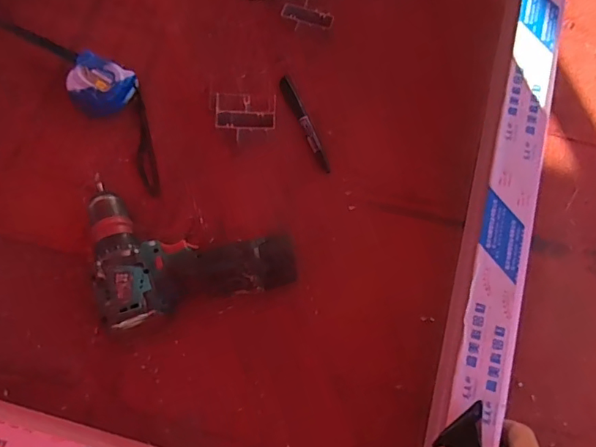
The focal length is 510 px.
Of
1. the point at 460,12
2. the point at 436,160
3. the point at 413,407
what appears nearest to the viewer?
the point at 413,407

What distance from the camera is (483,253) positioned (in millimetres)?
475

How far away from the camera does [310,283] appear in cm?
54.4

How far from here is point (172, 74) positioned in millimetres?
635

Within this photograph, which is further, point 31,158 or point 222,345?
point 31,158

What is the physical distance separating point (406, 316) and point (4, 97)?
537mm

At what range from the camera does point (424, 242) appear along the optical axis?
1.825 ft

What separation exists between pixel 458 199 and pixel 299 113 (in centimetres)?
21.0

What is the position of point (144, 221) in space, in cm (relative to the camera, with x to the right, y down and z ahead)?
(-17.0, -0.2, 56.3)

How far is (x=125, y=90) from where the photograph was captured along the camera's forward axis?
599mm

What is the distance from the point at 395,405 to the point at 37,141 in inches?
19.57

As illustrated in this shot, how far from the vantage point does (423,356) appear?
0.521 meters

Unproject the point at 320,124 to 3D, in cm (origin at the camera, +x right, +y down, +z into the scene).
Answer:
(2.7, -11.7, 60.4)

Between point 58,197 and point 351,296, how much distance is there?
0.348 m

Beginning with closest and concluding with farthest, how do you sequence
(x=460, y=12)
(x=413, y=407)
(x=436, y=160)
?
(x=413, y=407) < (x=436, y=160) < (x=460, y=12)

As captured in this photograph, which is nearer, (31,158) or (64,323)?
(64,323)

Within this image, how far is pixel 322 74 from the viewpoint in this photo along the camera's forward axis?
62.7cm

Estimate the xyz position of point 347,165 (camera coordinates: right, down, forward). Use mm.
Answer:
(57, -66, 583)

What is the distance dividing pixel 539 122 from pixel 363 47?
0.791ft

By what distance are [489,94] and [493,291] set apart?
0.777 feet

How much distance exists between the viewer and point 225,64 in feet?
2.087

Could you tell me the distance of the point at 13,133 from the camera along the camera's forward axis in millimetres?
598

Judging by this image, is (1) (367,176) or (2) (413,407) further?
(1) (367,176)
